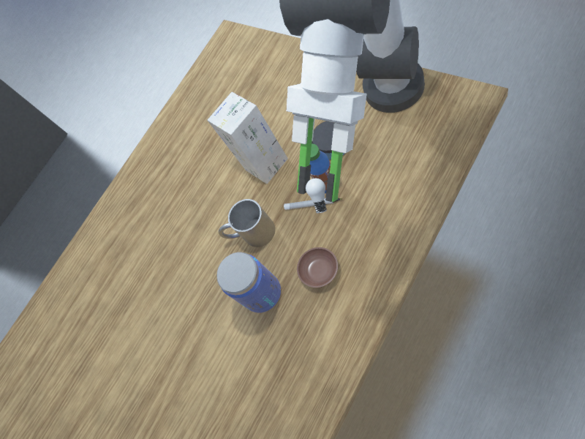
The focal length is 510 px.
**Question:** How far do you reckon the bowl at (317, 267) is from the jar at (248, 282)?
**Answer:** 17.2 centimetres

**Question:** Which one is deeper in the image, the spot at pixel (418, 80) or the bulb at (316, 194)?
**Answer:** The spot at pixel (418, 80)

**Question:** depth of the bowl at (317, 267)
**Answer:** 101.1 centimetres

**Question:** I need to know which is nearer the camera, the spot at pixel (39, 217) or the spot at pixel (271, 148).
**Answer:** The spot at pixel (271, 148)

**Question:** How far off is the box at (248, 137) from whoever took this picture?
**Answer:** 99.9 centimetres

**Question:** How far does the camera sit from the jar at (248, 282)?
**Answer:** 89.5 centimetres

**Question:** Of the spot at pixel (313, 49) and the spot at pixel (390, 219), which lies nearer to the camera?
**Answer:** The spot at pixel (313, 49)

**Question:** The spot at pixel (578, 165) vs the spot at pixel (351, 104): how much deeper into the scene is the first?
**Answer:** 96.1 centimetres

